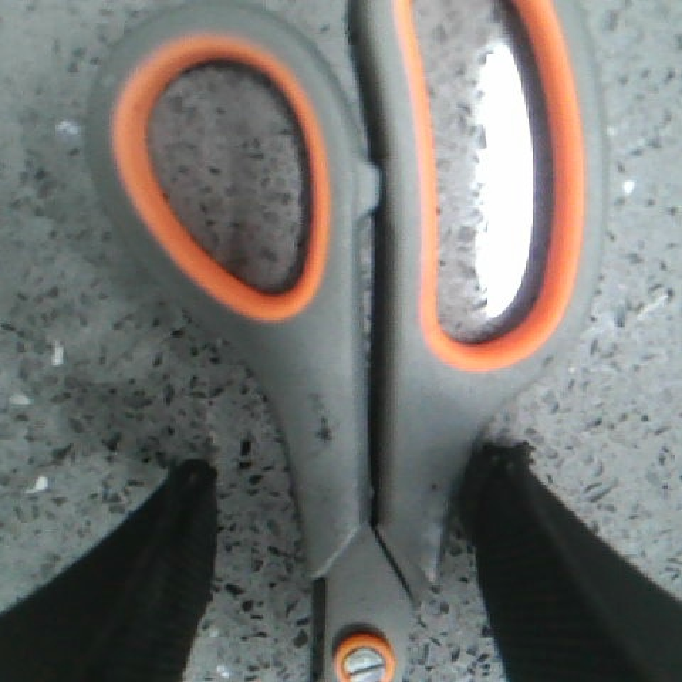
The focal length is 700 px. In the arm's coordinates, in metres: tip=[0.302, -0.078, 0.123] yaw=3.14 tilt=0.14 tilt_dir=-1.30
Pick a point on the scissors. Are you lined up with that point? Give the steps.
Scissors: pixel (336, 341)
Spot straight below the gripper: (351, 509)
Offset right in the image ≈ -0.004 m
Offset up in the image ≈ 0.029 m
Image right, in the arm's axes = (cos(yaw), sin(yaw)) = (cos(3.14), sin(3.14)) = (-1.000, 0.002)
Image up, in the arm's axes = (-sin(yaw), cos(yaw)) = (-0.002, -1.000)
Move = offset right × image right + offset up × image up = -0.004 × (-1.000, 0.002) + 0.029 × (-0.002, -1.000) = (0.004, -0.029) m
New position = tip + move = (0.302, -0.078) + (0.004, -0.029) = (0.306, -0.107) m
Distance to move = √(0.004² + (-0.029)²) = 0.029 m
Lined up (within 0.02 m)? 0.029 ≥ 0.02, so no
